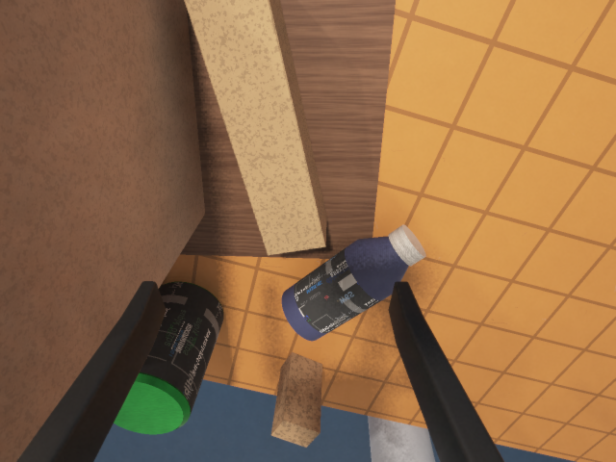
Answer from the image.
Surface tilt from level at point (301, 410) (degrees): 90°
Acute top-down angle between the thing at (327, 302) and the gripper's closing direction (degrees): 43°
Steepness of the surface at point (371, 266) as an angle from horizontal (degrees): 45°
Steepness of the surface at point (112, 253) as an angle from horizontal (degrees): 90°
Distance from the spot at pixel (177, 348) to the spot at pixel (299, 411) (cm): 13.3 cm
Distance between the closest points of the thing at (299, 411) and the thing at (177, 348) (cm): 8.0 cm
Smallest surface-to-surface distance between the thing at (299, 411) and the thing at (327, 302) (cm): 6.9 cm
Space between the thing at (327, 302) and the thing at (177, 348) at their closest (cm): 7.1 cm
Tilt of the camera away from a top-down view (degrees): 31°
